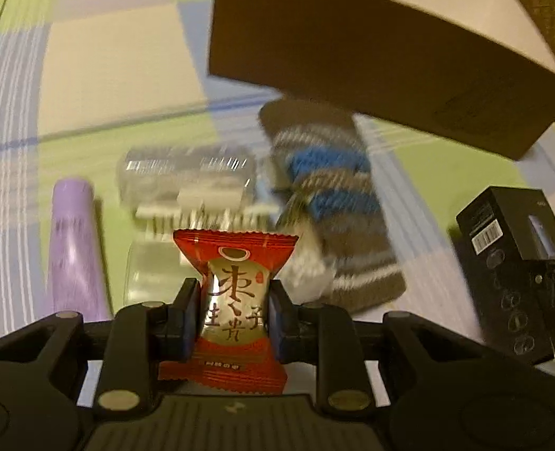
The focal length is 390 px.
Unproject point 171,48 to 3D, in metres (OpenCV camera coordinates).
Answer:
(-0.100, -0.170, 0.341)

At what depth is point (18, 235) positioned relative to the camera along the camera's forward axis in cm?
22.6

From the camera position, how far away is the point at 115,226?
9.74 inches

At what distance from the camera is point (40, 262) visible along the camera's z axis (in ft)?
0.73

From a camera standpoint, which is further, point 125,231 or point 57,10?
point 57,10

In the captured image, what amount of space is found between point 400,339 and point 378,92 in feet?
0.91

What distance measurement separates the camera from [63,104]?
0.28 metres

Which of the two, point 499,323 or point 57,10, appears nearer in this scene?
point 499,323

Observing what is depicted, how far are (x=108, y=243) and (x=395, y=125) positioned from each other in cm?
26.8

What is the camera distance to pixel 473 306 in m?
0.27

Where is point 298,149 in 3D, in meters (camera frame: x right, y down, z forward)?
(0.013, -0.044, 0.226)

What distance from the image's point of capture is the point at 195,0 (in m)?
0.39

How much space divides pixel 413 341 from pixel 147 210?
17.4 centimetres

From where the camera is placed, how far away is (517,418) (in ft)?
0.17

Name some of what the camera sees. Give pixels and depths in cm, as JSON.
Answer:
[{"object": "red candy packet", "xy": [232, 306], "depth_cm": 13.3}, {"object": "brown box", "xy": [378, 68], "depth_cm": 29.8}]

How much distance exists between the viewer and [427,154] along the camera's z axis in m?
0.34

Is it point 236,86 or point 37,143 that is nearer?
point 37,143

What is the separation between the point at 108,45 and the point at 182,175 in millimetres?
210
